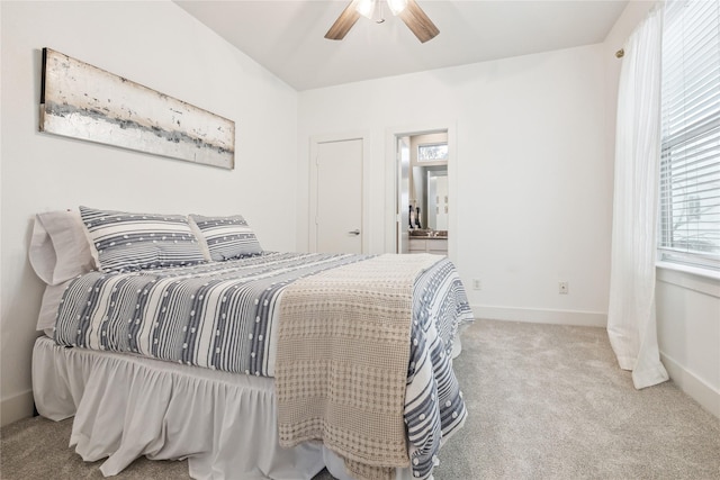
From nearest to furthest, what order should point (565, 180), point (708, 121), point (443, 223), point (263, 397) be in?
point (263, 397)
point (708, 121)
point (565, 180)
point (443, 223)

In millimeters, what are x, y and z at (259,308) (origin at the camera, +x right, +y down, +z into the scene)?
(-369, 252, 1228)

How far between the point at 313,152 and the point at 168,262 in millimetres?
2585

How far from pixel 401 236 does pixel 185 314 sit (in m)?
2.87

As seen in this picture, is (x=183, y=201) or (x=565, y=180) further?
(x=565, y=180)

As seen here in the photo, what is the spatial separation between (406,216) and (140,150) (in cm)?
286

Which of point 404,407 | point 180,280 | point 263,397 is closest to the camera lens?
point 404,407

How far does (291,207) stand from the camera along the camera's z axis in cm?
410

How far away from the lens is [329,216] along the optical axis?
13.4 ft

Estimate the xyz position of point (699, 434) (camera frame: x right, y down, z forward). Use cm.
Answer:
(148, 85, 146)

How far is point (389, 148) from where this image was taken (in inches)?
150

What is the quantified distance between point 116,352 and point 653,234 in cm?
299

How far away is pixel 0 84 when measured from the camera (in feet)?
5.31

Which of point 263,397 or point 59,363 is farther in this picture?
point 59,363

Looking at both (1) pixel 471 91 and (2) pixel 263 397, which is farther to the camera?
(1) pixel 471 91

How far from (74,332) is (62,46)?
1.57 meters

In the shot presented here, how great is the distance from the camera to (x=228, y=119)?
3.04 meters

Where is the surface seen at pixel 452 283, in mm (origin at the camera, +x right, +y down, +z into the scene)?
(588, 278, 2121)

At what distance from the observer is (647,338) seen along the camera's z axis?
6.51ft

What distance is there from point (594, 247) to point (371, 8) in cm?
279

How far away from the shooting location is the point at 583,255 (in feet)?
10.3

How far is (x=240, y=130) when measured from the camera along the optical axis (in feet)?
10.6

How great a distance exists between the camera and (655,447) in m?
1.38
